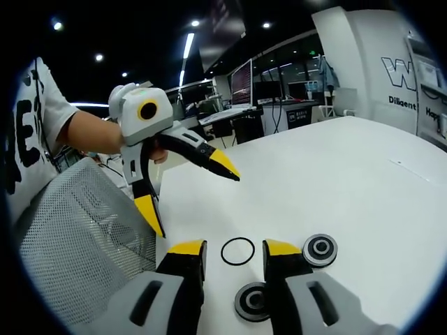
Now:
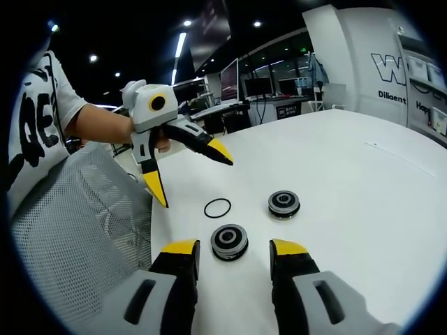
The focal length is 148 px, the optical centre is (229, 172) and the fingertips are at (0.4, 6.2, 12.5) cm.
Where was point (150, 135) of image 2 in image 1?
[142, 149]
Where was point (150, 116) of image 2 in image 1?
[140, 126]
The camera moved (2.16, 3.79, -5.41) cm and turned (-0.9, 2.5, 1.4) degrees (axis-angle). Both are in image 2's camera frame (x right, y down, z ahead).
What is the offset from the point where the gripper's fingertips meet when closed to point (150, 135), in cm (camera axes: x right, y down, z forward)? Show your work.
Match in image 1: (142, 149)
Lens distortion: too large to triangulate
Depth ~ 20.0 cm
Right of the camera ~ -12.2 cm
Down from the camera ~ -5.6 cm
From the fingertips = (right, down, depth) - fingertips = (-12.2, -5.6, 20.0) - (0.4, 6.2, 12.5) = (-12.6, -11.8, 7.5) cm
If I closed now, would that point be between the fingertips? no
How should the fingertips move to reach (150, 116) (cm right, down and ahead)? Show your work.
Match in image 1: (140, 126)
Lens distortion: too large to triangulate
Depth ~ 18.2 cm
Right of the camera ~ -11.5 cm
Down from the camera ~ -8.2 cm
From the fingertips = (right, down, depth) - fingertips = (-11.5, -8.2, 18.2) - (0.4, 6.2, 12.5) = (-11.9, -14.4, 5.7) cm
If I closed now, would that point be between the fingertips? no
